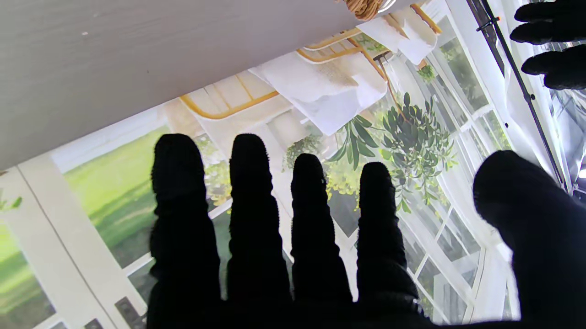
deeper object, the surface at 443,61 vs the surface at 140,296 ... the surface at 443,61
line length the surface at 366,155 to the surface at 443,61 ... 21in
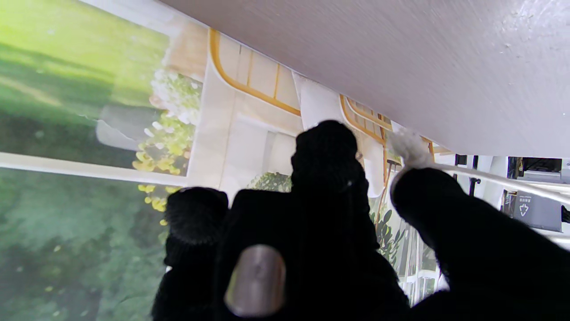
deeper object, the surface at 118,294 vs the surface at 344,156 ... the surface at 118,294
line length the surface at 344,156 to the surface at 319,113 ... 16in
